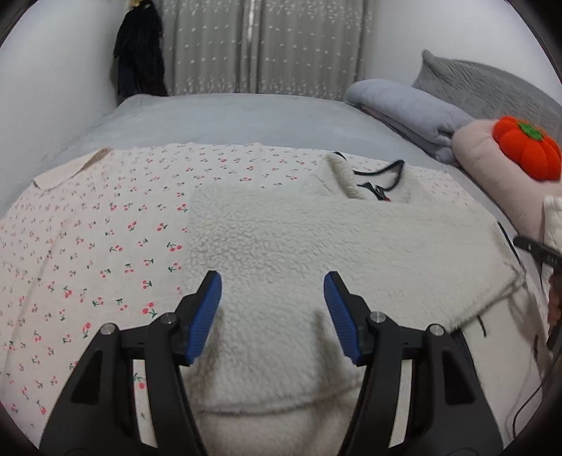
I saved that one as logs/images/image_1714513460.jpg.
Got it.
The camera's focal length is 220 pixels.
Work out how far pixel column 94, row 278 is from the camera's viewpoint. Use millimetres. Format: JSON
{"answer_mm": 167}
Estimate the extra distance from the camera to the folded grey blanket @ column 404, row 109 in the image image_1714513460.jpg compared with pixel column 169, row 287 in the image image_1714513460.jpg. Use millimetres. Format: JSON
{"answer_mm": 573}
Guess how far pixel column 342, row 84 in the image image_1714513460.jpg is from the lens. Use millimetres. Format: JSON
{"answer_mm": 1598}
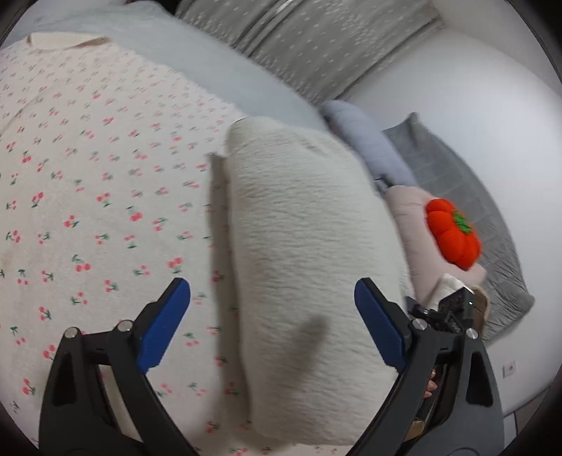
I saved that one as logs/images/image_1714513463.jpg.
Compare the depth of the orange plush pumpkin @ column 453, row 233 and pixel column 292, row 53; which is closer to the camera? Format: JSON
{"answer": "orange plush pumpkin @ column 453, row 233"}
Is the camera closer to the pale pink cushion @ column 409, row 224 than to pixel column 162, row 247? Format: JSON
{"answer": false}
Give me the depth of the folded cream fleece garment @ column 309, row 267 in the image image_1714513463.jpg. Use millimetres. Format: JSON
{"answer_mm": 150}
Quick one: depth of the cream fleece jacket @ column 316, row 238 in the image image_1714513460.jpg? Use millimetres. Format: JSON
{"answer_mm": 183}
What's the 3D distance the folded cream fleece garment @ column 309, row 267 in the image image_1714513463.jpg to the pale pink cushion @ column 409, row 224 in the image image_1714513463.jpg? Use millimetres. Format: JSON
{"answer_mm": 779}
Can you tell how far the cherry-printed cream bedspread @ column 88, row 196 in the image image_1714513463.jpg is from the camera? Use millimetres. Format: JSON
{"answer_mm": 149}
